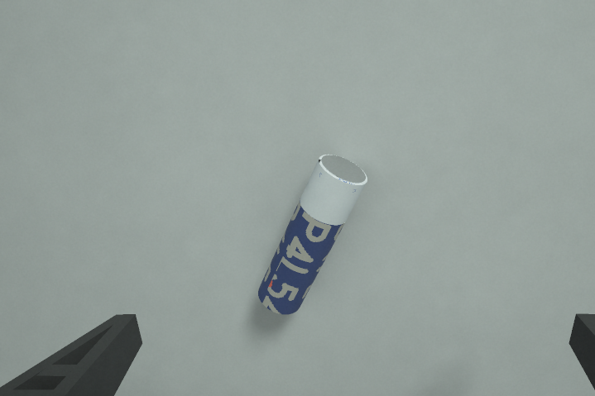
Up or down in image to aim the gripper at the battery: up
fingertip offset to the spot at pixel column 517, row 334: right 2 inches; down 1 inch; forward 1 inch
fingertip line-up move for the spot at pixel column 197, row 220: left 2 inches; up 0 inches
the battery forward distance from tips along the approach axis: 1 inch
